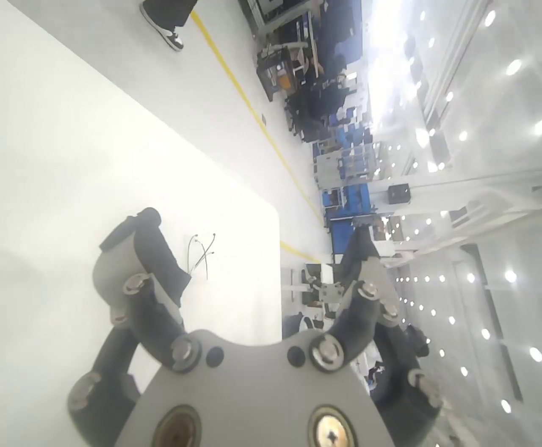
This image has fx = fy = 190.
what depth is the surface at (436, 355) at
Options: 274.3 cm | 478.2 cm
478.2 cm
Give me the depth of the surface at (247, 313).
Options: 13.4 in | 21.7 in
21.7 in
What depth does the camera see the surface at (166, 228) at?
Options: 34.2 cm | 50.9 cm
34.2 cm
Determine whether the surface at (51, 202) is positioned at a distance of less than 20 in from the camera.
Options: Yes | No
Yes
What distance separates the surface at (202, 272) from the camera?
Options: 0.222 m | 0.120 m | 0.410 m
0.410 m
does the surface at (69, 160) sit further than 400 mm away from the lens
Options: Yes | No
No
